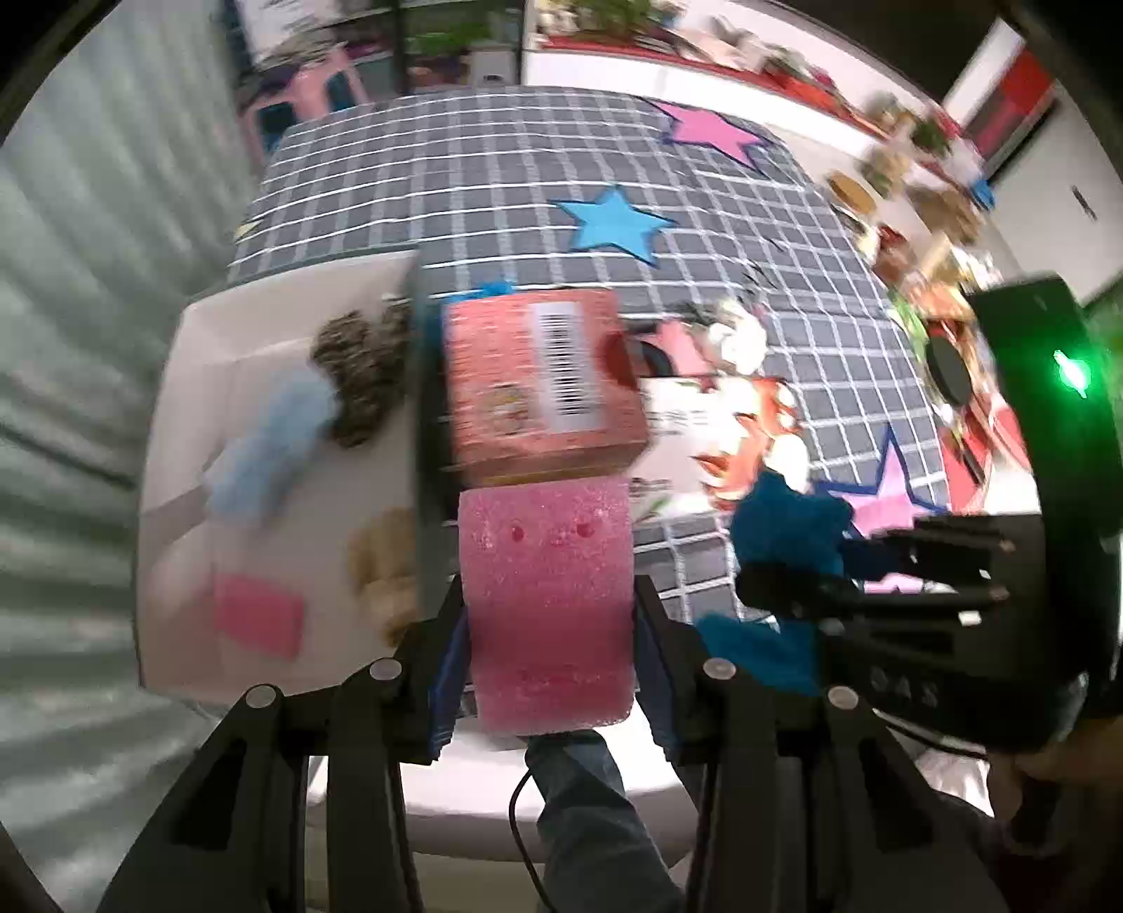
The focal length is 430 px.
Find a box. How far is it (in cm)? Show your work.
Position in the image: (544, 394)
Opposite edges: (448, 395), (634, 376)
Apparent size = sqrt((634 - 448)^2 + (395 - 376)^2) = 187 px
Physical size: about 7.6 cm
Depth = focal length * physical size / apparent size = 430 * 7.6 / 187 = 17.5 cm
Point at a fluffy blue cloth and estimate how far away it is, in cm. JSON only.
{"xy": [255, 470], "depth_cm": 24.9}
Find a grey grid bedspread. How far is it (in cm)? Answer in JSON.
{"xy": [462, 175], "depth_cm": 38.9}
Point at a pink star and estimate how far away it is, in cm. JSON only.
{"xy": [703, 128], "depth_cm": 46.3}
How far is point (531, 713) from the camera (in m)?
0.11
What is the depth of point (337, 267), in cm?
24.7
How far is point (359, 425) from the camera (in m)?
0.28
